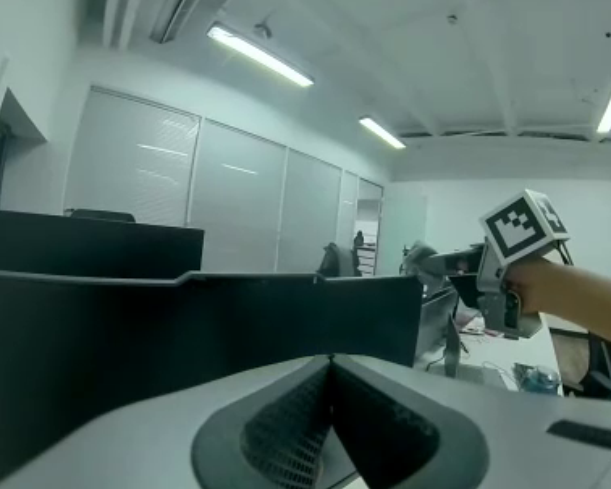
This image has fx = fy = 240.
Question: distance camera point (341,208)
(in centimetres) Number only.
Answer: 411.3

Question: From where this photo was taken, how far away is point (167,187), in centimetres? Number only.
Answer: 232.3

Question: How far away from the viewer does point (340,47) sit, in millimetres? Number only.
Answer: 2610

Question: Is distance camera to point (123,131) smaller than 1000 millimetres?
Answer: No

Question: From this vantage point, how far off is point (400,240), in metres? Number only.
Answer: 4.745

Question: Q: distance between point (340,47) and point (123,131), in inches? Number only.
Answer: 106.4

